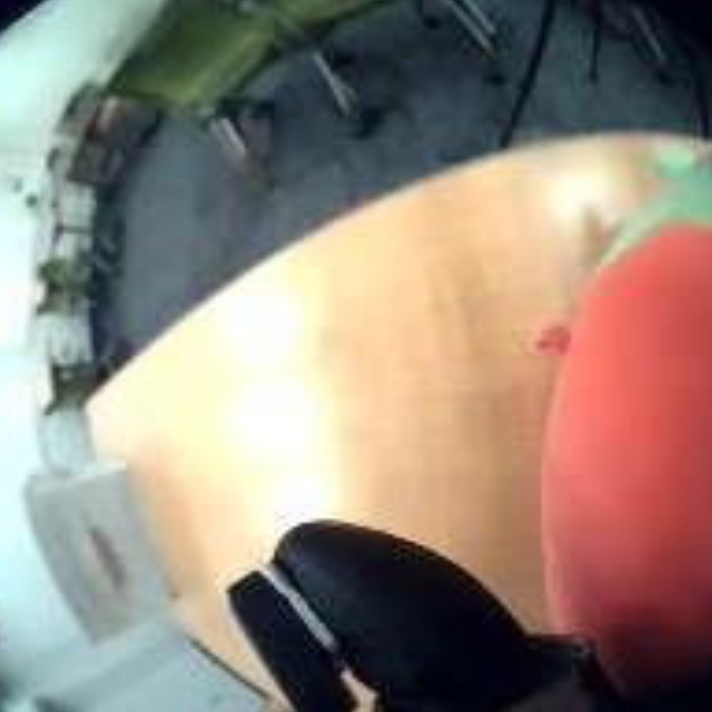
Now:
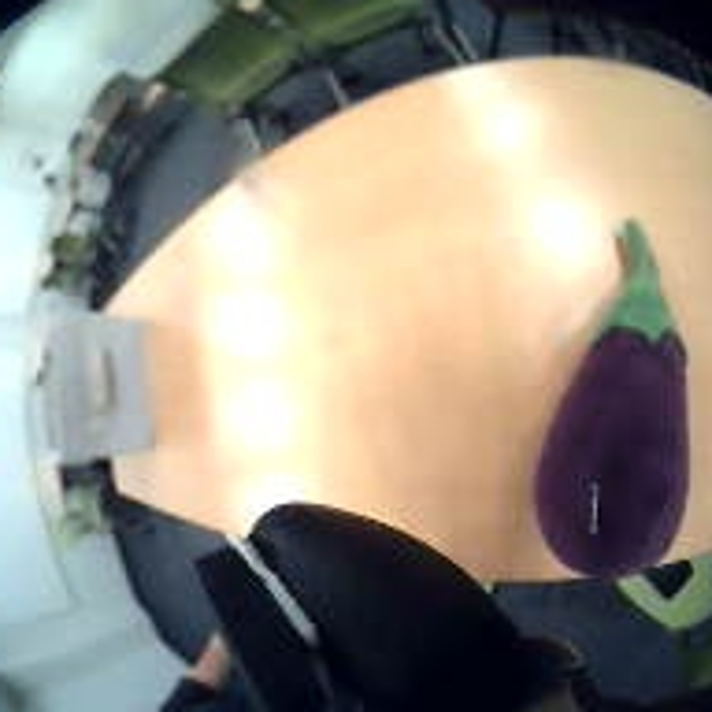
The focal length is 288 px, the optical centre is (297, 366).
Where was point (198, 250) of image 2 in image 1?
[166, 421]
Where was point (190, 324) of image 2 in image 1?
[181, 519]
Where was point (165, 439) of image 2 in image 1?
[183, 603]
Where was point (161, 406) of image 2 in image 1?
[171, 574]
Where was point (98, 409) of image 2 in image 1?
[106, 587]
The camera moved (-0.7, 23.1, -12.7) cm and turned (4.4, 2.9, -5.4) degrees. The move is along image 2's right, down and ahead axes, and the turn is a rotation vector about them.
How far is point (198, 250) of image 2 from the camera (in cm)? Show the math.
Match in image 1: (166, 421)
Lens distortion: too large to triangulate
Depth by eye ≈ 38.7 cm
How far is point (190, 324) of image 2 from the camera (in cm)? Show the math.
Match in image 1: (181, 519)
Lens distortion: too large to triangulate
Depth by eye ≈ 38.2 cm
